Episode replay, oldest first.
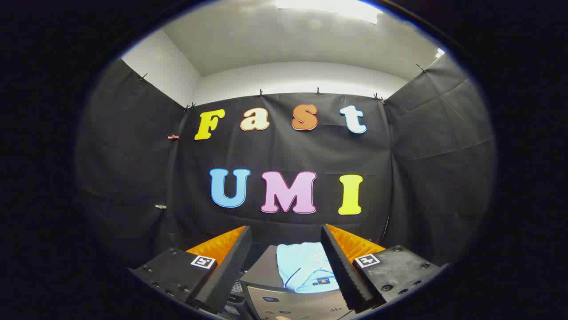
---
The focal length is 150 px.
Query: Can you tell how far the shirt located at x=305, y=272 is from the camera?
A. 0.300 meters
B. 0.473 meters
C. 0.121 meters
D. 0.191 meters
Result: A
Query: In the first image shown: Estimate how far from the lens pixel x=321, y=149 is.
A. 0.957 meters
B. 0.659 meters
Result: A
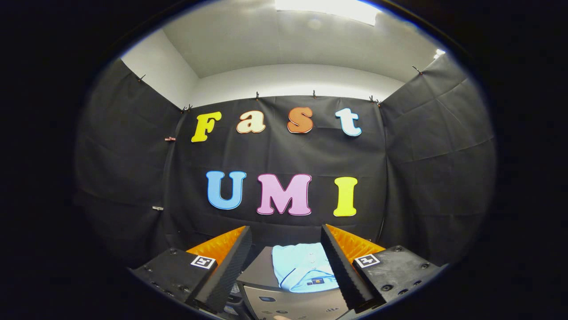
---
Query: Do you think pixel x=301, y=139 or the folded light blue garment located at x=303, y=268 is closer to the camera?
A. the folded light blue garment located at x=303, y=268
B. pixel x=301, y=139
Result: A
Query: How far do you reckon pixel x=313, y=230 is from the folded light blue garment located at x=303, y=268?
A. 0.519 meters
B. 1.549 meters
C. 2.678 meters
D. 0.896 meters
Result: A
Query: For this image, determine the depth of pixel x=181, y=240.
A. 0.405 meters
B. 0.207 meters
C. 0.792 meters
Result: C
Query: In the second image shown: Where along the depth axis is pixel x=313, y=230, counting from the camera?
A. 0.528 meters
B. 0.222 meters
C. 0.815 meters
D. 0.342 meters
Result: C
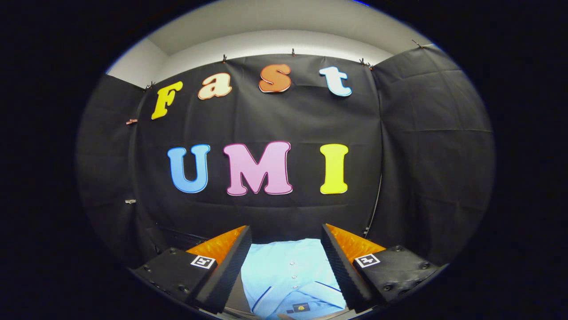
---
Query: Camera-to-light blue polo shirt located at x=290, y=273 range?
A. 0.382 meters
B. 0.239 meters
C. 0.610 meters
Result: B
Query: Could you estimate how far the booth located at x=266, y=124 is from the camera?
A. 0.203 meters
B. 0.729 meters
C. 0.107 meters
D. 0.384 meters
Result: B
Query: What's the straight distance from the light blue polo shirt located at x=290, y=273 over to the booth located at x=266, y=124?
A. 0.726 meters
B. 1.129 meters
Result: A
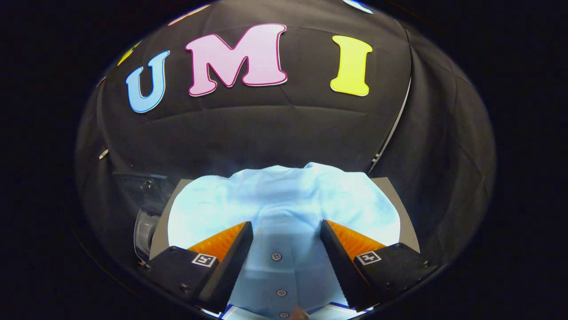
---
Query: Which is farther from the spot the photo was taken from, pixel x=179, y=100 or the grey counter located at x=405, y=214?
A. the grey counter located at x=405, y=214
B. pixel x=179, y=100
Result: B
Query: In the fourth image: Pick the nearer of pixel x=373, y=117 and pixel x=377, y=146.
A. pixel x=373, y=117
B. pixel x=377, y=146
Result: A
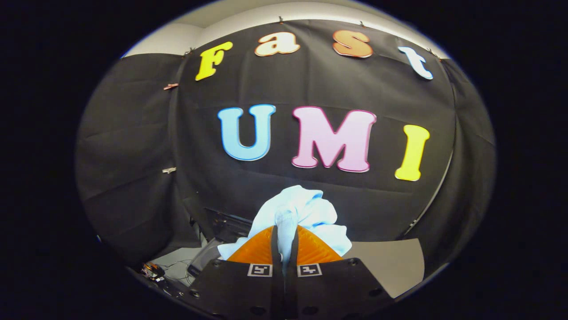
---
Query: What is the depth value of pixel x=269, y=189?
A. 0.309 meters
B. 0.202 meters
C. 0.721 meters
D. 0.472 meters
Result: C
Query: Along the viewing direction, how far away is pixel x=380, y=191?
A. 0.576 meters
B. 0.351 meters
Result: A
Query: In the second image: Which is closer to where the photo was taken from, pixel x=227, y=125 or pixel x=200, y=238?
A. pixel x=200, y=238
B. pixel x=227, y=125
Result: A
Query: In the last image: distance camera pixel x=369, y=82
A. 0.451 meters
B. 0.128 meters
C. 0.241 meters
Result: A
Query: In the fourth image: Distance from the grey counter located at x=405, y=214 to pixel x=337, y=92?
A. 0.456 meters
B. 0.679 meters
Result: A
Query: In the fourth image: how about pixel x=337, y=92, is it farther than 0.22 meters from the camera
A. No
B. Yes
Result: B
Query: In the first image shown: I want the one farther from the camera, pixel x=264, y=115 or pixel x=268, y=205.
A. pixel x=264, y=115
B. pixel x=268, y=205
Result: A
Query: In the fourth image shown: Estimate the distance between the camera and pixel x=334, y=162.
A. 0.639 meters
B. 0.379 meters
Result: A
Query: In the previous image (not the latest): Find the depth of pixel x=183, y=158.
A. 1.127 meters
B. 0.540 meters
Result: B
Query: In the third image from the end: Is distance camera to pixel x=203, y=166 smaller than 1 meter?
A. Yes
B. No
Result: A
